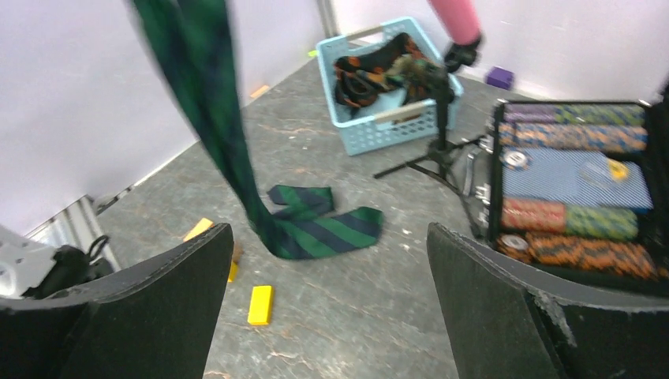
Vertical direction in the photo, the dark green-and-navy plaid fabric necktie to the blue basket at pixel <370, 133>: up.
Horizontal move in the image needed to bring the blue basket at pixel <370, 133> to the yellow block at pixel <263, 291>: left.
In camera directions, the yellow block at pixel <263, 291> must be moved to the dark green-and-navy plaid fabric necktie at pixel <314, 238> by 6.8 cm right, 6.8 cm up and 3.9 cm forward.
